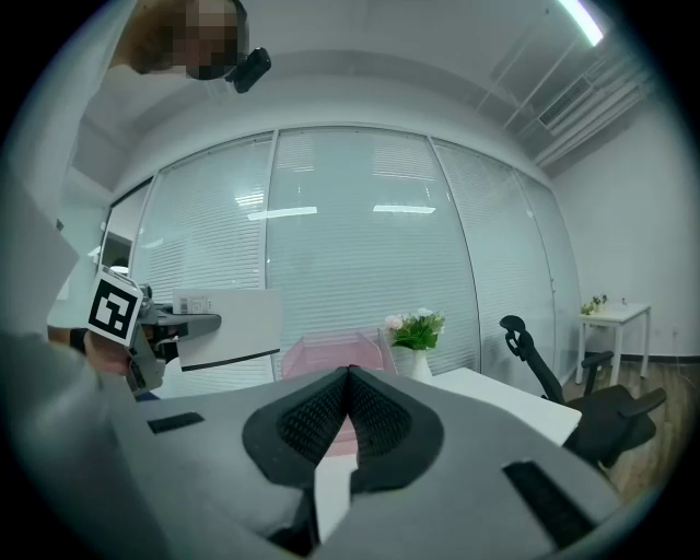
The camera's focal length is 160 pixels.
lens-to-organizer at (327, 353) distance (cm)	61.9
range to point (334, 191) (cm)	80.4
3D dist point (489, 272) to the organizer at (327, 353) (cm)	101.0
